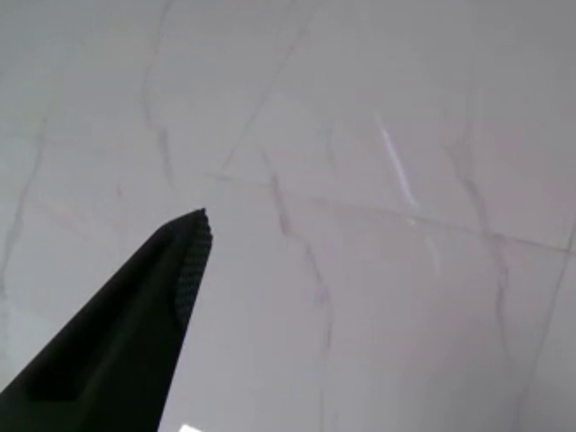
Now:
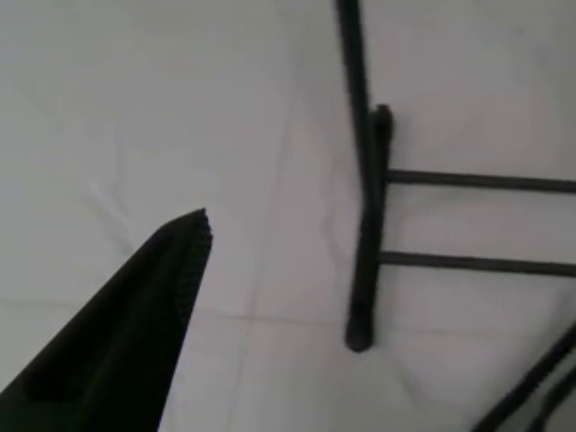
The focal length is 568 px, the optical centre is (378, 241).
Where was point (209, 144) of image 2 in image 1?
[543, 112]
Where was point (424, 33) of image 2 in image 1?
out of view
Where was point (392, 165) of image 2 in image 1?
out of view
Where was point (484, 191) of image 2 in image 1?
out of view
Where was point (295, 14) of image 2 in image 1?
out of view
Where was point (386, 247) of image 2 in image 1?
out of view
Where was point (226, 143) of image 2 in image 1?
[558, 112]
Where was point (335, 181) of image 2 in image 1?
out of view
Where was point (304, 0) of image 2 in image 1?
out of view
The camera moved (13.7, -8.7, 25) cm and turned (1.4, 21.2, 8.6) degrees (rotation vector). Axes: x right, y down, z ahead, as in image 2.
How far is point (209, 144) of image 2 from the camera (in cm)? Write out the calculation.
In image 1: (543, 112)
Lens distortion: small
Corrected for the turn = (543, 112) rotated by (-1.4, -21.2, -8.6) degrees = (310, 123)
Parallax in x = 310 − 209 = 101 px
Pixels from centre = 310 − 378 = -68 px
Depth = (focal length × move right − pixels from centre × move ahead) ÷ parallax = (568 × 13.7 − (-68) × 25) ÷ 101 = (7781.6 − (-1700)) ÷ 101 = 9481.6 ÷ 101 = 93.9 cm
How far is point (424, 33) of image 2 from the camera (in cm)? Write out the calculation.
In image 1: out of view, so can't triangulate
Depth ≈ 102.9 cm
